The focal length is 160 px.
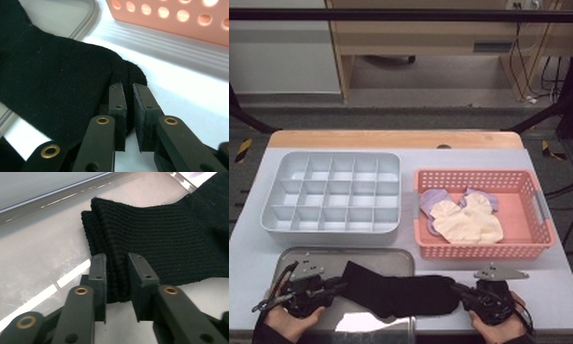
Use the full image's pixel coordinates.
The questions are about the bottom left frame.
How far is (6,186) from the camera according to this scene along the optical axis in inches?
4.01

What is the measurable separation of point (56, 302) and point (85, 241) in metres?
0.053

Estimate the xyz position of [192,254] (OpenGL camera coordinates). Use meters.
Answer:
(0.059, 0.002, -0.123)

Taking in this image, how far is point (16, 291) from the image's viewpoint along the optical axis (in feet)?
0.312

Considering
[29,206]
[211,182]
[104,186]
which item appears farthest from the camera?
[211,182]

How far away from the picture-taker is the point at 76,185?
150 mm

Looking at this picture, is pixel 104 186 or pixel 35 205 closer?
pixel 35 205

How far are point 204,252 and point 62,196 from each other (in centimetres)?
13.2

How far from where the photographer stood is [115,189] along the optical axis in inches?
6.48

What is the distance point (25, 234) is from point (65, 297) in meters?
0.059

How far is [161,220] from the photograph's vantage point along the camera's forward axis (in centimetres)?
13.4

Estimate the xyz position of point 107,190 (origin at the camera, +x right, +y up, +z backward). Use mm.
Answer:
(-7, 70, -161)

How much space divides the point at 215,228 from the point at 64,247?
0.132 metres

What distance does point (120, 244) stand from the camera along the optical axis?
0.335 ft

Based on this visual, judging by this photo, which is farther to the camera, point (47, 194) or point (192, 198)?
point (192, 198)

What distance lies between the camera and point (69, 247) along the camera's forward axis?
120mm

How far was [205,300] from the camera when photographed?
0.130 metres
